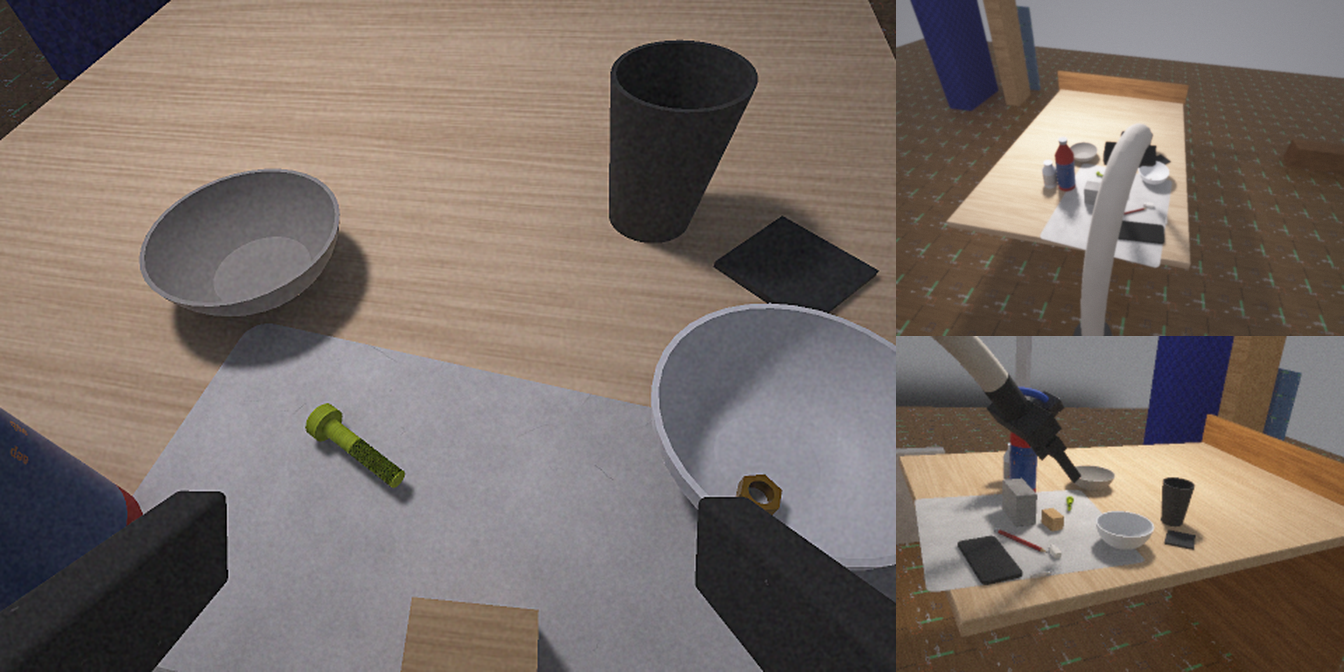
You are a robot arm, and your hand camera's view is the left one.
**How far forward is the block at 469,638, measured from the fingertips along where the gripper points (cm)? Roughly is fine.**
8 centimetres or so.

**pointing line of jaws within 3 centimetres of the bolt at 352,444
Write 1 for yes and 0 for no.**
0

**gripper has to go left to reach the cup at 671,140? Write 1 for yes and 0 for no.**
0

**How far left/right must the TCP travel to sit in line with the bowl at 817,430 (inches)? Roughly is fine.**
For the bowl at 817,430: 7 inches right.

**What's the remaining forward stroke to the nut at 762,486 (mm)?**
128 millimetres.

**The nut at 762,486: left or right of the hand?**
The nut at 762,486? right.

